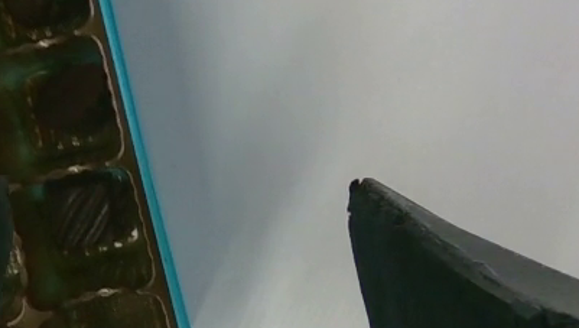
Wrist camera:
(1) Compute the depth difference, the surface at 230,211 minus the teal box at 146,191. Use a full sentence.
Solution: The surface at 230,211 is farther from the camera than the teal box at 146,191 by 6.5 cm.
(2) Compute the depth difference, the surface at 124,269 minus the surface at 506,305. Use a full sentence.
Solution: The surface at 124,269 is farther from the camera than the surface at 506,305 by 13.0 cm.
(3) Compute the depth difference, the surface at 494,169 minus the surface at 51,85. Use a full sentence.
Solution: The surface at 494,169 is farther from the camera than the surface at 51,85 by 7.8 cm.
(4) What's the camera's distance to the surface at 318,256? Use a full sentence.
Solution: The camera is separated from the surface at 318,256 by 26.7 cm.
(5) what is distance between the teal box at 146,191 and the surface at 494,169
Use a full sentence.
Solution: The segment joining the teal box at 146,191 and the surface at 494,169 has a length of 15.9 cm.
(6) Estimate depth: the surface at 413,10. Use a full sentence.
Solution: From where the picture was taken, the surface at 413,10 is about 26.7 cm away.
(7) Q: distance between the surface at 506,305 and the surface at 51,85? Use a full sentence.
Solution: The surface at 506,305 and the surface at 51,85 are 16.8 cm apart.
